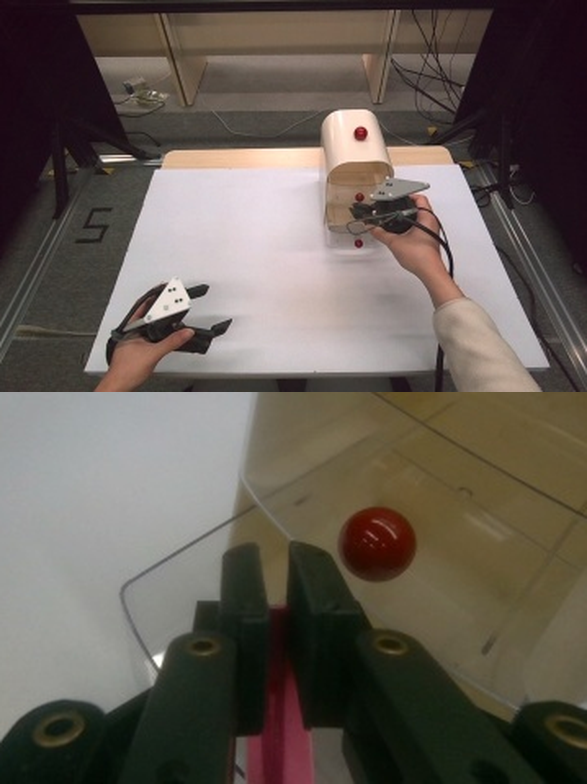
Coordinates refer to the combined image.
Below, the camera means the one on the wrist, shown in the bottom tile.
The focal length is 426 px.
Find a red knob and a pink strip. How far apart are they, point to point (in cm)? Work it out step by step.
Red knob: at (377, 545), depth ≈ 9.6 cm
Pink strip: at (272, 748), depth ≈ 8.4 cm
Gap in the image plane ≈ 4.8 cm
Depth gap = 9.6 - 8.4 = 1.2 cm
Distance = √(gap in the image plane² + depth gap²) = √(4.8² + 1.2²) = 4.9 cm
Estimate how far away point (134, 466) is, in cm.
31.0
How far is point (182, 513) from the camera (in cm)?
28.8
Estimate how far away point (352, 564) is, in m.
0.10
